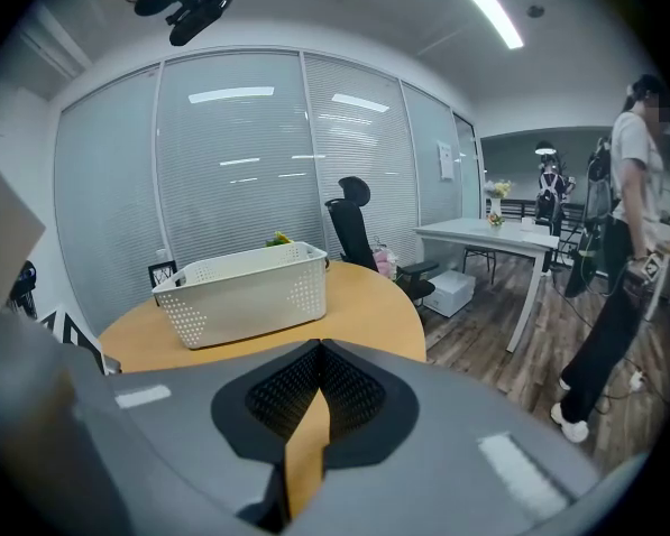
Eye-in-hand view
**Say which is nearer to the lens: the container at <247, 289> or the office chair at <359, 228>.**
the container

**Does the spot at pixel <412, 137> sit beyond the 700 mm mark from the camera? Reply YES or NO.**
YES

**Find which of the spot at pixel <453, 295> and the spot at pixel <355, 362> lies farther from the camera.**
the spot at pixel <453, 295>

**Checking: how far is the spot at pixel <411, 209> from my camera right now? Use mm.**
1555 mm

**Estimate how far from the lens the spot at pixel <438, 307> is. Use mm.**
1364 mm

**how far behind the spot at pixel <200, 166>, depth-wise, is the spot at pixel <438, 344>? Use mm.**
334 mm

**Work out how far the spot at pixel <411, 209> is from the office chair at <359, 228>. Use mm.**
1079 mm

